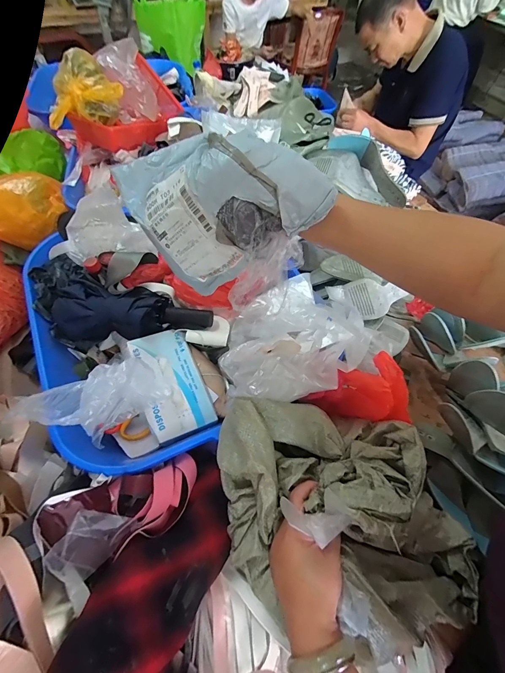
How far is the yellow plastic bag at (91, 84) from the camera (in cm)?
84.8
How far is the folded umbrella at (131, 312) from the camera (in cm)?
60.2
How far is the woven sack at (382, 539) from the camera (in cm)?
38.8
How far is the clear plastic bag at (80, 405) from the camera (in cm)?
48.6
